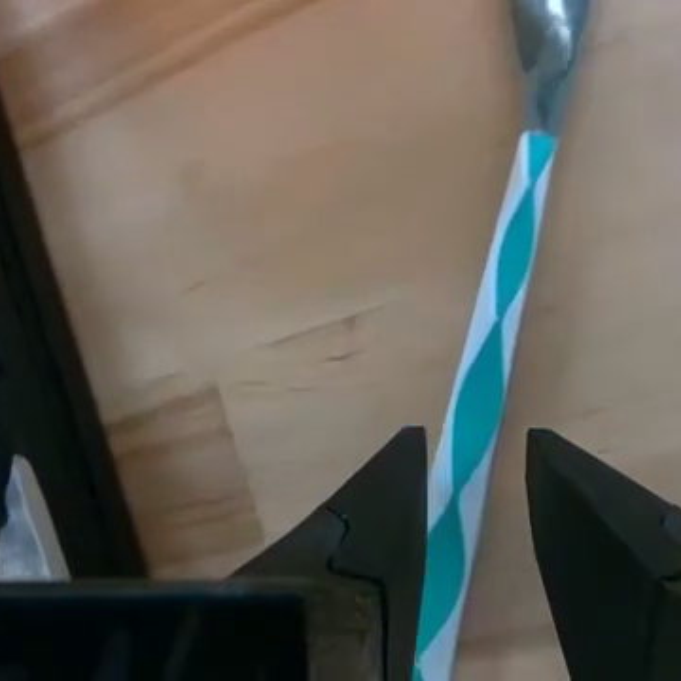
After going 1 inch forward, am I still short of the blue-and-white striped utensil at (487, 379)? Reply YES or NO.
NO
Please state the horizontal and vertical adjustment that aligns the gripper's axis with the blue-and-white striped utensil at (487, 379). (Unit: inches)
0.1 to the right; 0.3 up
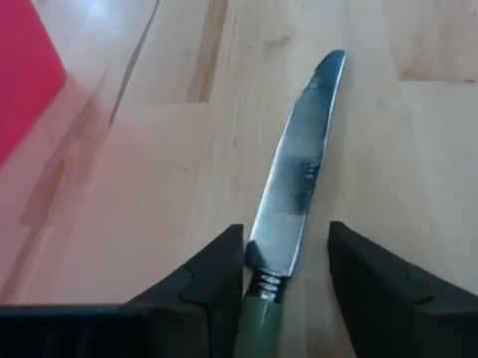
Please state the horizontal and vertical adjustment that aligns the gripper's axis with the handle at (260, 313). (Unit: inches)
0.4 to the left; 0.4 down
